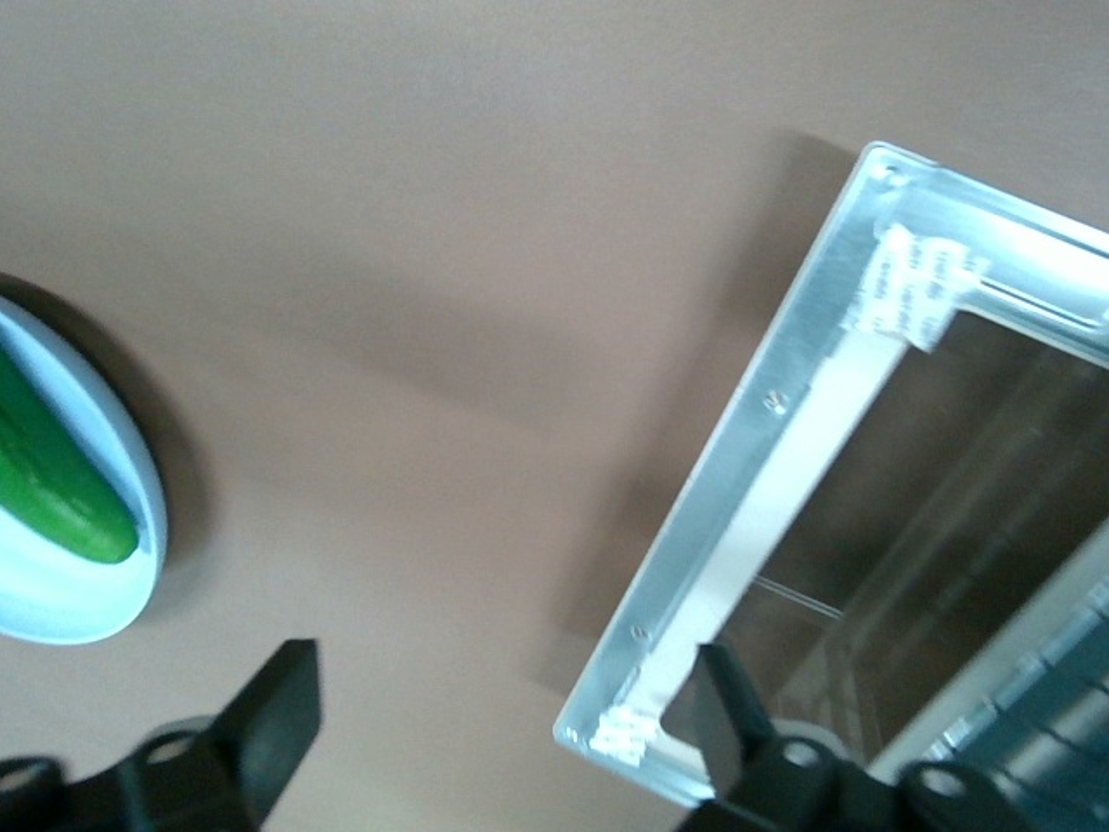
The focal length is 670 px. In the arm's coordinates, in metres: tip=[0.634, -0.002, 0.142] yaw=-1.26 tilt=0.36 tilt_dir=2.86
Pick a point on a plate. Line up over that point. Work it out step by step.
Plate: pixel (59, 598)
Where the gripper would land: (609, 402)
Error right in the image ≈ -0.327 m
Error up in the image ≈ -0.142 m
Image right, in the arm's axes = (cos(yaw), sin(yaw)) = (cos(-1.26), sin(-1.26)) = (0.306, -0.952)
Image up, in the arm's axes = (-sin(yaw), cos(yaw)) = (0.952, 0.306)
Move = error right · image right + error up · image up = -0.327 · (0.306, -0.952) + (-0.142) · (0.952, 0.306) = (-0.235, 0.268) m
Target = tip + move = (0.634, -0.002) + (-0.235, 0.268) = (0.399, 0.266) m
Distance to move = √((-0.235)² + 0.268²) = 0.356 m
Already lined up (within 0.02 m)? 0.356 ≥ 0.02, so no
